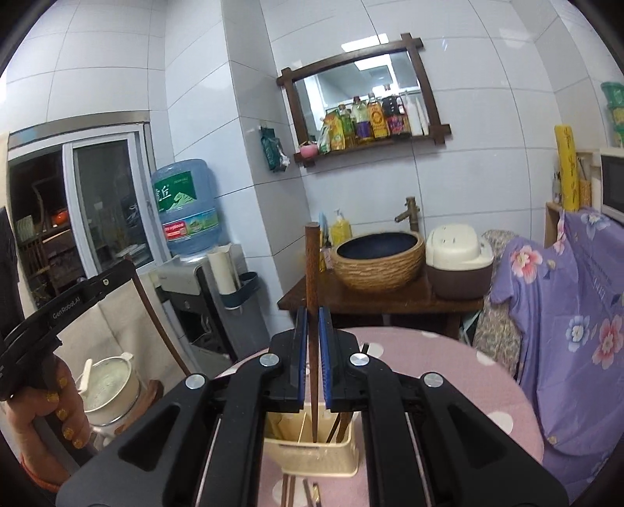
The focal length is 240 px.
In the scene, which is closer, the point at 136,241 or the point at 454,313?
the point at 454,313

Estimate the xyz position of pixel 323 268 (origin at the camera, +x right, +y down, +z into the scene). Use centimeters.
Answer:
(5.6, 8.4, 119.9)

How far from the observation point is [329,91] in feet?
3.340

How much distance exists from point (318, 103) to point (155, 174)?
2.798 feet

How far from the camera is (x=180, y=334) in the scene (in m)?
1.029

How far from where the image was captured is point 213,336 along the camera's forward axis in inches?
37.17

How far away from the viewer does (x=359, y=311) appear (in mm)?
815

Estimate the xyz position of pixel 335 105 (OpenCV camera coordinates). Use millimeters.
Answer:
(115, -736, 1037)

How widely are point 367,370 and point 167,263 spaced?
1.140m

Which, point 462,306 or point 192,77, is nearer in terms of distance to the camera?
point 462,306

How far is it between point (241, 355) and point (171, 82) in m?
1.494

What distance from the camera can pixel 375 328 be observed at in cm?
65.7

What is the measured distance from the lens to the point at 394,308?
75.7 centimetres

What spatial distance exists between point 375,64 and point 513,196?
0.912 meters

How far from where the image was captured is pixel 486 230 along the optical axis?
0.931m

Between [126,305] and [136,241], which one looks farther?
[136,241]

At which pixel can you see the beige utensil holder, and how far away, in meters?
(312, 449), 0.227 meters

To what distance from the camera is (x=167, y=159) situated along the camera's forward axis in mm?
1026
